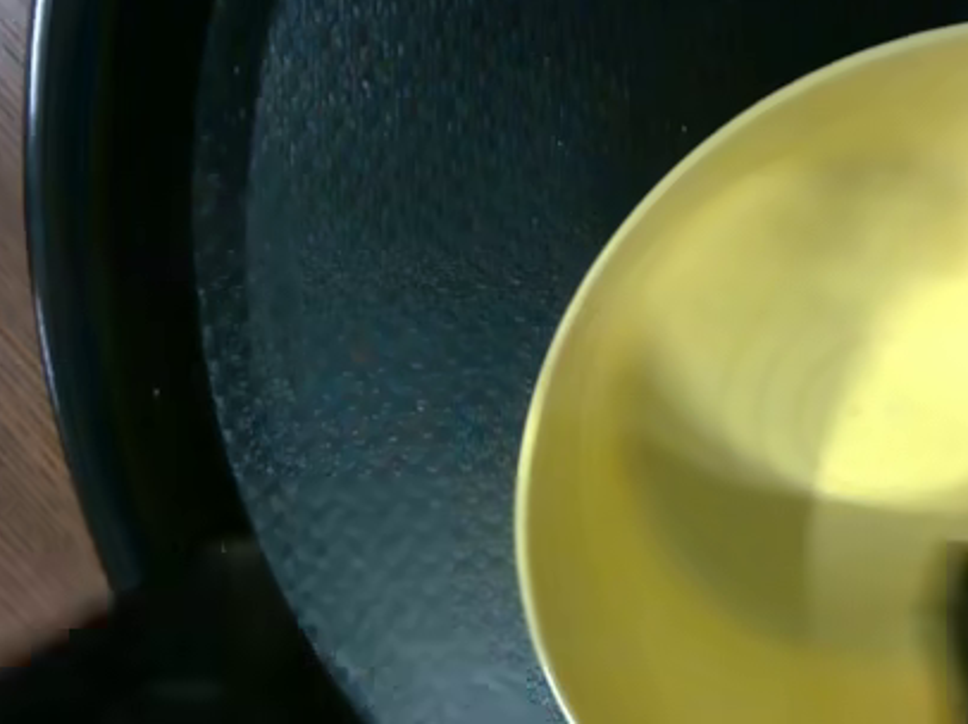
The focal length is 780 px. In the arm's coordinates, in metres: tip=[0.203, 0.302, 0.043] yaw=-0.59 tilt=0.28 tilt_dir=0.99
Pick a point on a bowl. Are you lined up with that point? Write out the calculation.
Bowl: at (916, 344)
Spot straight below the gripper: (597, 463)
Gap right in the image ≈ 0.055 m
Gap up in the image ≈ 0.021 m
Image right, in the arm's axes = (cos(yaw), sin(yaw)) = (cos(-0.59), sin(-0.59)) = (0.831, -0.556)
Image up, in the arm's axes = (-sin(yaw), cos(yaw)) = (0.556, 0.831)
Move = gap right × image right + gap up × image up = 0.055 × (0.831, -0.556) + 0.021 × (0.556, 0.831) = (0.057, -0.013) m
Target = tip + move = (0.203, 0.302) + (0.057, -0.013) = (0.260, 0.289) m
Length of the move = √(0.057² + (-0.013)²) = 0.058 m
Lined up (within 0.02 m)? 0.058 ≥ 0.02, so no
